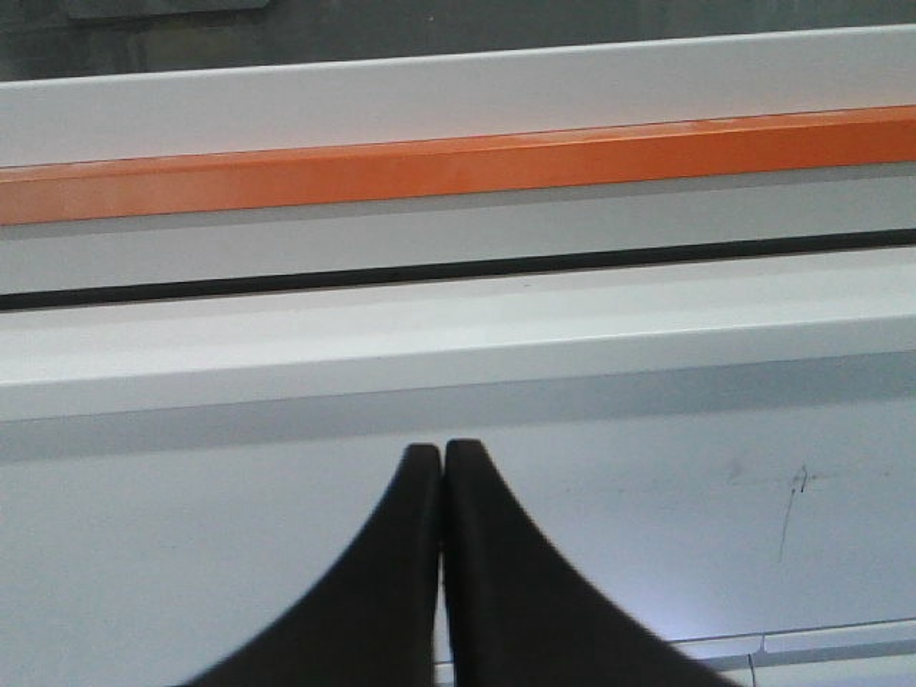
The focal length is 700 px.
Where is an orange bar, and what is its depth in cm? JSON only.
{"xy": [876, 135], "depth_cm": 32.2}
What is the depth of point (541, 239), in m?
0.35
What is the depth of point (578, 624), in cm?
6.7
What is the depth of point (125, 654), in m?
0.39
